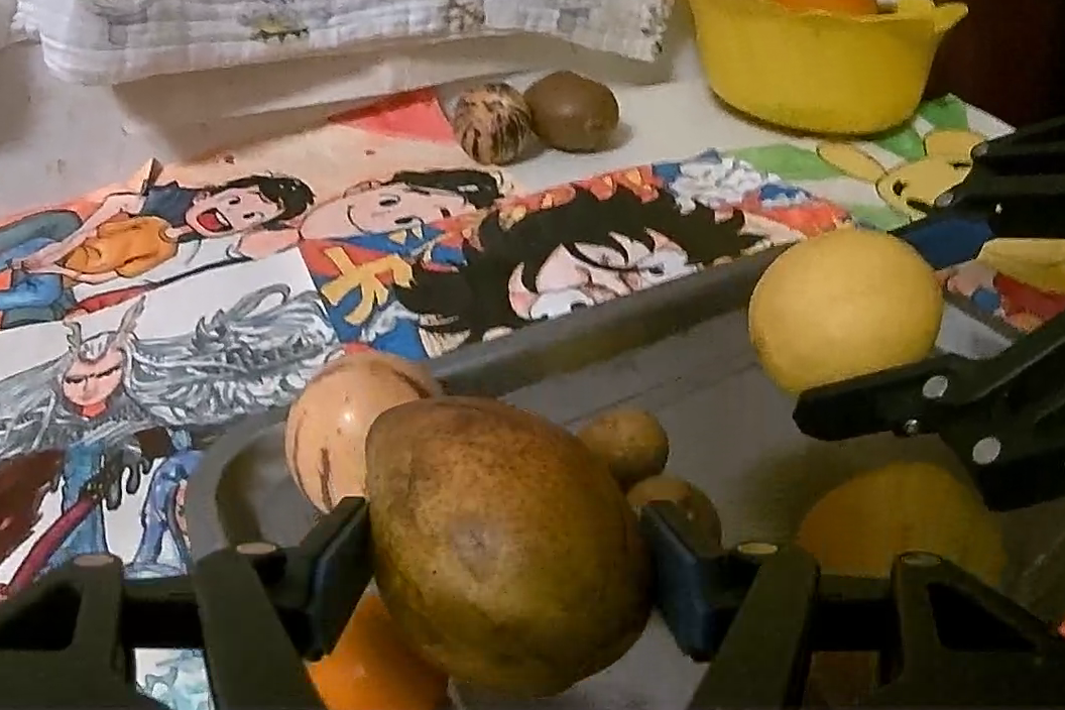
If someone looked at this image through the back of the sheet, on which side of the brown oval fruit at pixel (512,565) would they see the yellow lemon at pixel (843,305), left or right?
left
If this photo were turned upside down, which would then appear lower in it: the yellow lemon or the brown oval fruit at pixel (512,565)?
the yellow lemon
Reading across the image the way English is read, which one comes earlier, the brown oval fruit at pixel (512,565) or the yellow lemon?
the brown oval fruit
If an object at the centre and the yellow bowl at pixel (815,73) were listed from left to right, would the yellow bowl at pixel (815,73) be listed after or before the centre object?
after
